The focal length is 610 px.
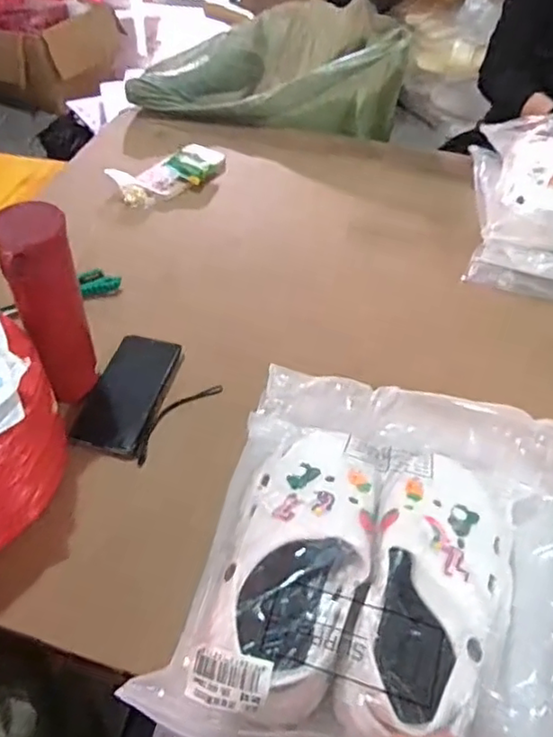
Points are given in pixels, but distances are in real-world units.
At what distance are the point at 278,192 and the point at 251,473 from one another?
555 millimetres

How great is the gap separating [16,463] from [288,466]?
0.238 meters

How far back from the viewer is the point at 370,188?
1.062m

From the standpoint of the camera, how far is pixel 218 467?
656mm

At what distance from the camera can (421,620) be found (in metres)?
0.425

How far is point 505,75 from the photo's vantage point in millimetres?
1261

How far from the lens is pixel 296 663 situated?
417 millimetres

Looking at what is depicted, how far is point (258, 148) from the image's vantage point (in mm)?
1145

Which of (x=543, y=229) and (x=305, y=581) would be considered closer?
(x=305, y=581)

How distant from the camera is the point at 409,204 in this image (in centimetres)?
103.5

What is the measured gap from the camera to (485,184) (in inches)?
41.25

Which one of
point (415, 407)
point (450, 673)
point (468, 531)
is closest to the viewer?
point (450, 673)

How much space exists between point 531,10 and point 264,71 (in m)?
0.529

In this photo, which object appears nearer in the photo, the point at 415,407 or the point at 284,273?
the point at 415,407

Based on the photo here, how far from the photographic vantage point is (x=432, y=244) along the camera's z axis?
912mm

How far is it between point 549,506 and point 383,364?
11.35 inches

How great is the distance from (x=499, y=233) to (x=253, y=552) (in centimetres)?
63.8

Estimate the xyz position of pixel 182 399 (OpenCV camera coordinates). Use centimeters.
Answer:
(-10.7, 3.5, 68.3)

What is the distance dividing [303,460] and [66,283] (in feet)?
0.937

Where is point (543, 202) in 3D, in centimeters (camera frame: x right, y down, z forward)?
(37.0, -23.0, 88.1)

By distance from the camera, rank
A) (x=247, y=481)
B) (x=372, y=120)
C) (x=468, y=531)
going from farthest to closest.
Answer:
(x=372, y=120) > (x=247, y=481) > (x=468, y=531)

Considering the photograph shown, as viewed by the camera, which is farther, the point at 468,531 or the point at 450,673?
the point at 468,531

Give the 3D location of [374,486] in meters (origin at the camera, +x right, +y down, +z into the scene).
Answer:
(0.083, 0.101, 0.527)
